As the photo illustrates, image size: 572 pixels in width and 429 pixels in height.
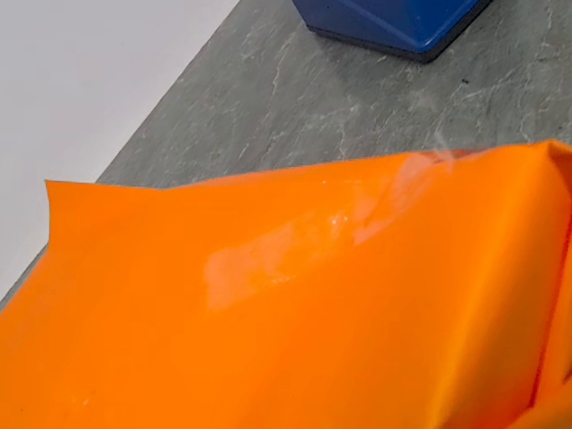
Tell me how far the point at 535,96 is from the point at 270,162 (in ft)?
0.513

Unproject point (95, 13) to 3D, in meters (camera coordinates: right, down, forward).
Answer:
(-0.173, -0.168, 0.545)

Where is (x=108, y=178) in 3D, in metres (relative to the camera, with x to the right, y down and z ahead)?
(-0.155, -0.027, 0.510)

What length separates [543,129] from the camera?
0.751 ft

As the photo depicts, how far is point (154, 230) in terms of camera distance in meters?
0.188

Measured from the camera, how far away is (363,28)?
0.349 meters

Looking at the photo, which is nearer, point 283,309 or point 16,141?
point 283,309

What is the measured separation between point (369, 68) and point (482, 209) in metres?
0.254

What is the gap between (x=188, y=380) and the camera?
0.132 meters

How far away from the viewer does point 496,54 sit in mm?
280

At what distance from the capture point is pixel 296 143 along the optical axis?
0.343 metres

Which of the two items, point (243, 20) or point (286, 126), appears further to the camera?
point (243, 20)

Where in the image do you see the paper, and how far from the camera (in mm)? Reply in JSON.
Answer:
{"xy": [227, 352], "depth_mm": 131}

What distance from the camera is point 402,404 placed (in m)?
0.089

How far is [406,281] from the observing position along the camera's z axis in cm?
10.6

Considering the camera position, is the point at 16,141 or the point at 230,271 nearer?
the point at 230,271

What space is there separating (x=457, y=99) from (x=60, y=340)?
0.201 metres

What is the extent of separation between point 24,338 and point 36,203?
1.147 ft
